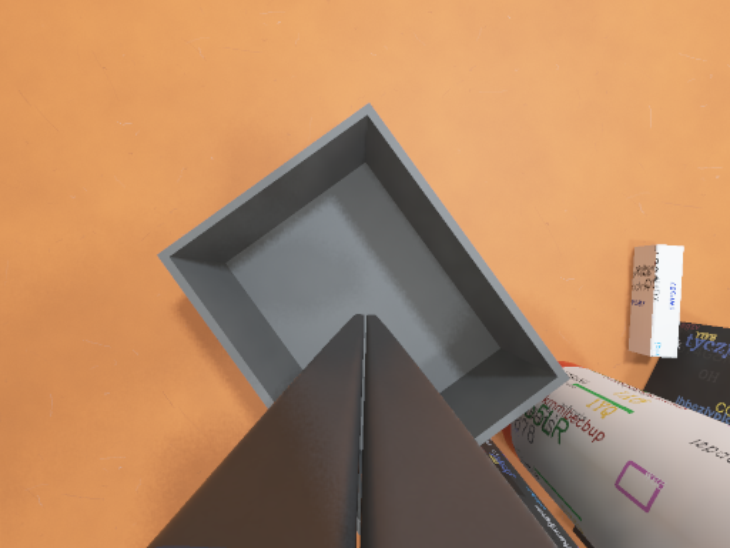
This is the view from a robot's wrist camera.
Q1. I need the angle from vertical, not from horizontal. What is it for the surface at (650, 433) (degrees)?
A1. 0 deg

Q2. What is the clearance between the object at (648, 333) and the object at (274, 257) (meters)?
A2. 0.075 m

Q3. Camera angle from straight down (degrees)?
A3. 1 deg

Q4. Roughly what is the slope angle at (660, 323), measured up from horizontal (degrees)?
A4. 2 deg

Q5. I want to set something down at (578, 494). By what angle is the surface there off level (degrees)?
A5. 90 deg

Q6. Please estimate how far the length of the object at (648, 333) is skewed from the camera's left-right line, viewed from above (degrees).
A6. 86 deg

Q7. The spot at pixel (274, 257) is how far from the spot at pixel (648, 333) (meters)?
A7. 0.222 m

